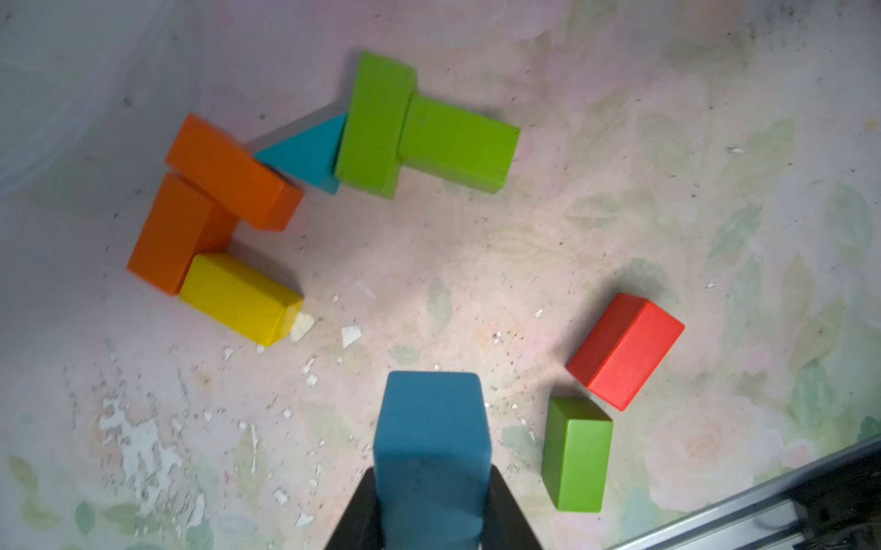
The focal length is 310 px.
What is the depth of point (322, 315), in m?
0.21
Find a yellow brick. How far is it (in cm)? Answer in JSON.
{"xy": [224, 289], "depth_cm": 17.5}
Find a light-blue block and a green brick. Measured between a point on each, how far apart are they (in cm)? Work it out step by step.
Light-blue block: at (432, 445), depth ≈ 7.2 cm
Green brick: at (460, 145), depth ≈ 16.2 cm
Gap in the image plane ≈ 10.5 cm
Depth gap = 16.2 − 7.2 = 9.0 cm
Total distance = √(gap in the image plane² + depth gap²) = √(10.5² + 9.0²) = 13.8 cm
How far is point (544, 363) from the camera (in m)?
0.21
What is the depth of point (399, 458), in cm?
7.1
